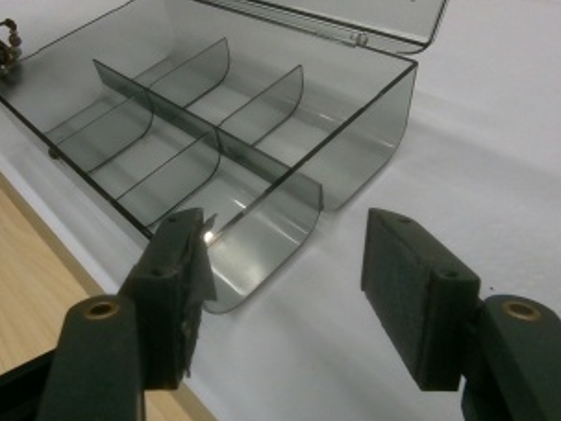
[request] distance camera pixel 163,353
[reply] 7.1 centimeters
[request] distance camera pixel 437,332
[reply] 7.3 centimeters
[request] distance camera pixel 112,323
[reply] 6.3 centimeters
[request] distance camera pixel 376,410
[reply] 12.8 centimeters
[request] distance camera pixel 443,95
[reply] 22.0 centimeters
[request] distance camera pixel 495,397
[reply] 6.5 centimeters
